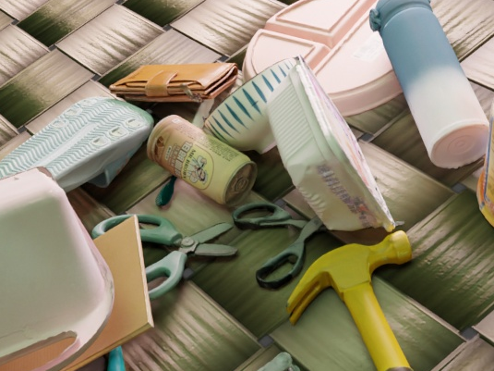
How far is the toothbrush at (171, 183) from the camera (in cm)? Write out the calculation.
Edge pixels: (209, 99), (159, 207)
Real size parallel to the image plane ≈ 14.0 cm
Size in pixels = √((209 - 159)² + (207 - 99)²) = 119 px
Focal length ≈ 850 px
Depth = focal length × real size / size in pixels = 850 × 14.0 / 119 = 100.0 cm
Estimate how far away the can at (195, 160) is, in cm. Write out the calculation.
Edge pixels: (152, 129), (250, 190)
Real size parallel to the image plane ≈ 12.6 cm
Size in pixels = √((250 - 152)² + (190 - 129)²) = 115 px
Depth = focal length × real size / size in pixels = 850 × 12.6 / 115 = 93.1 cm
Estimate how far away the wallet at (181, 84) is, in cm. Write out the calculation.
Edge pixels: (109, 86), (234, 81)
Real size parallel to the image plane ≈ 15.4 cm
Size in pixels = √((234 - 109)² + (86 - 81)²) = 125 px
Depth = focal length × real size / size in pixels = 850 × 15.4 / 125 = 104.7 cm
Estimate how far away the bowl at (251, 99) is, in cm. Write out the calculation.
Edge pixels: (287, 58), (261, 153)
Real size parallel to the image plane ≈ 10.8 cm
Size in pixels = √((287 - 261)² + (153 - 58)²) = 98 px
Depth = focal length × real size / size in pixels = 850 × 10.8 / 98 = 93.7 cm
